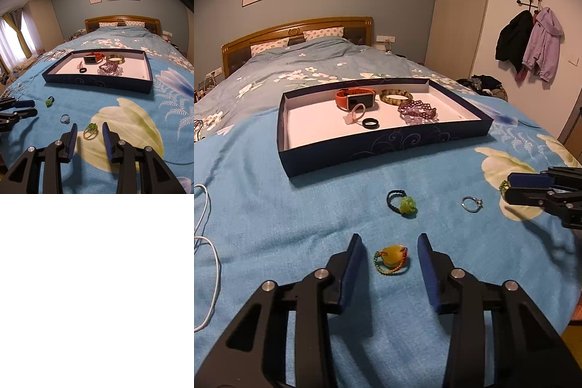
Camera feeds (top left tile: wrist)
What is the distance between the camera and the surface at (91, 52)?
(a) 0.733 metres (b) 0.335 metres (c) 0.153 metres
(b) 0.335 metres

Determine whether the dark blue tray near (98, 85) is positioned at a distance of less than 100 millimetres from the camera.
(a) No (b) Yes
(a) No

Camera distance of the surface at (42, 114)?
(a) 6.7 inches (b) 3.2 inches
(a) 6.7 inches

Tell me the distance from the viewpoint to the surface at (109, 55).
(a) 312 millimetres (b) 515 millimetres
(a) 312 millimetres

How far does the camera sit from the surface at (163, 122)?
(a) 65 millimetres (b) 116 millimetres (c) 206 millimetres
(b) 116 millimetres

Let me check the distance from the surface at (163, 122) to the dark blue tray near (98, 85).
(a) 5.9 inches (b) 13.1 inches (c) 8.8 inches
(a) 5.9 inches

